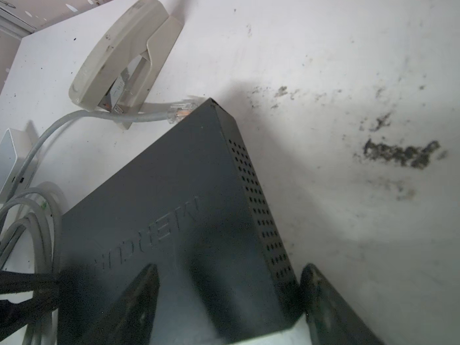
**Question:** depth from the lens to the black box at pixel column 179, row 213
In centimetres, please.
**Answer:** 11.5 centimetres

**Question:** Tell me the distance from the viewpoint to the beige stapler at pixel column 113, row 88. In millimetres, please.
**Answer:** 185 millimetres

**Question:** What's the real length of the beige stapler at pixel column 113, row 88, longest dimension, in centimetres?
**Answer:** 9.3 centimetres

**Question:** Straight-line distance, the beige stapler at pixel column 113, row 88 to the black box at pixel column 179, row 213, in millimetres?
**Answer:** 126 millimetres

